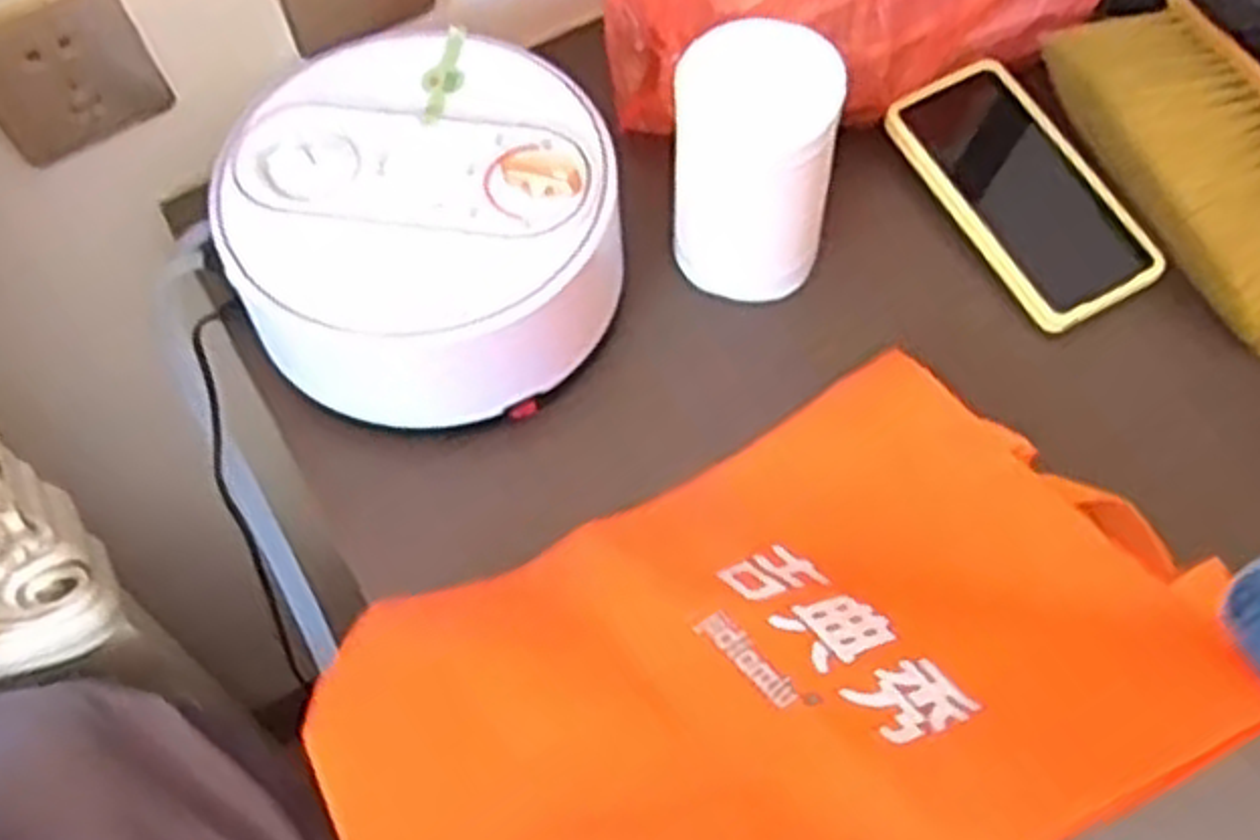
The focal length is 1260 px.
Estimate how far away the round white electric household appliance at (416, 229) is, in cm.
65.7
